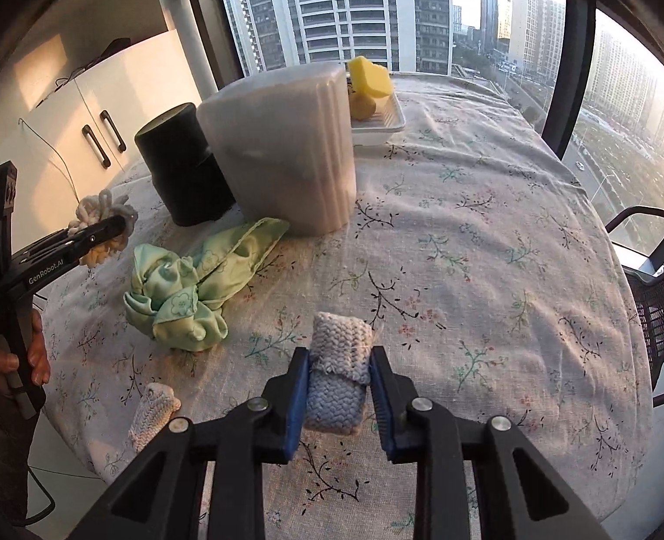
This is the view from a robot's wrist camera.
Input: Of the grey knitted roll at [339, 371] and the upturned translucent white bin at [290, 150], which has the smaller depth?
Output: the grey knitted roll
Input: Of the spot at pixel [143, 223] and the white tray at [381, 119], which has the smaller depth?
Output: the spot at pixel [143, 223]
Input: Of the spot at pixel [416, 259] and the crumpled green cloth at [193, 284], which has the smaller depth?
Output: the crumpled green cloth at [193, 284]
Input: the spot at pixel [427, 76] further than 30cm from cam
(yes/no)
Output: yes
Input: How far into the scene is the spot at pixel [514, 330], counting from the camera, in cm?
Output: 15.1cm
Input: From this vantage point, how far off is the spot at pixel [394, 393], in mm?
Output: 83mm
